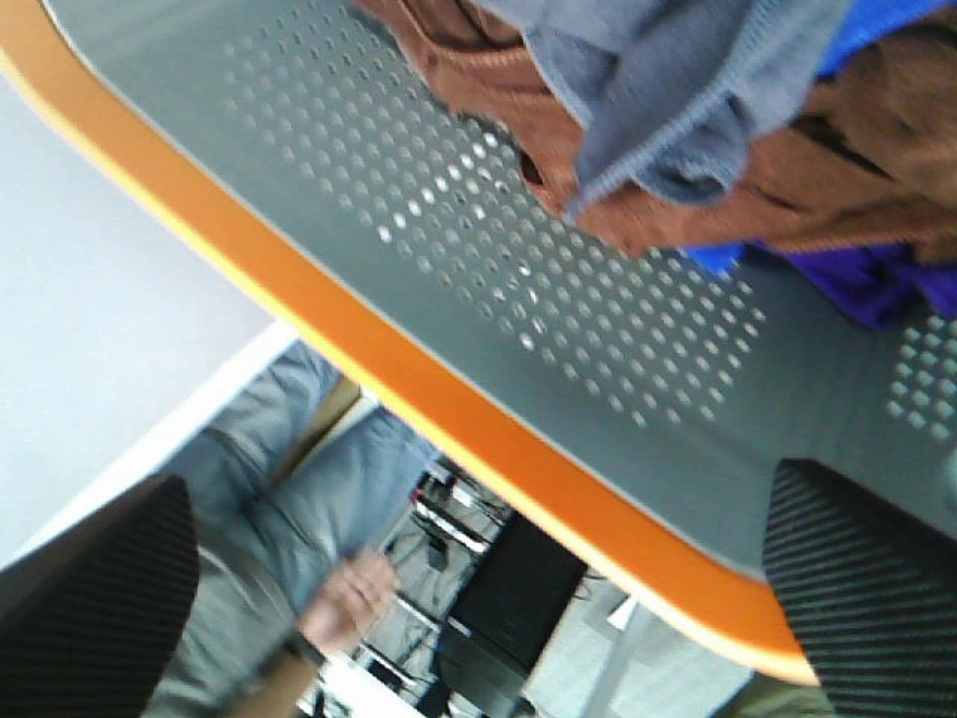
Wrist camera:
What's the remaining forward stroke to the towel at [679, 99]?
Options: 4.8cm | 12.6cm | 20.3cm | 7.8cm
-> 12.6cm
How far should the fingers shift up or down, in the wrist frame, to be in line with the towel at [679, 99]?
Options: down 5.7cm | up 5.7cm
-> up 5.7cm
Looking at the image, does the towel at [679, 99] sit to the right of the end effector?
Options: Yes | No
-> Yes
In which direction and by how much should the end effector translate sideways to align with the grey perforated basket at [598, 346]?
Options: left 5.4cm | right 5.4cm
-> right 5.4cm
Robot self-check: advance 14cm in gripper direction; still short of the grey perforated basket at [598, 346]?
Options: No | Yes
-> Yes
